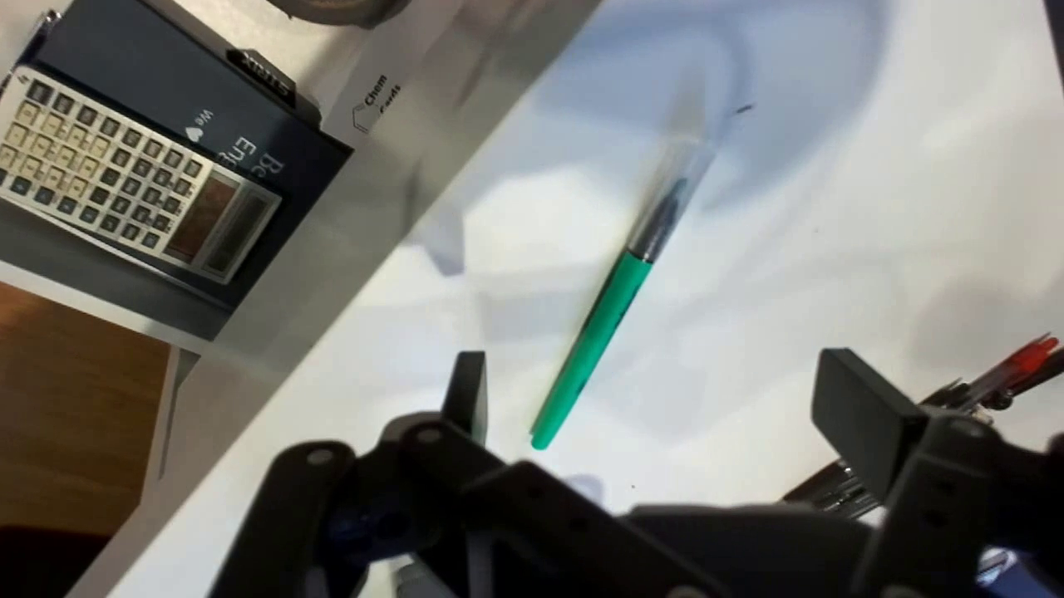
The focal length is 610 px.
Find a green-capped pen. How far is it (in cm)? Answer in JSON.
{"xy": [659, 221], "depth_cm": 20.9}
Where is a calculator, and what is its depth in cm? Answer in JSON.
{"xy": [97, 173], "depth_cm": 33.3}
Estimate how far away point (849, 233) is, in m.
0.256
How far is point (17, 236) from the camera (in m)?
0.340
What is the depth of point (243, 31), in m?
0.353
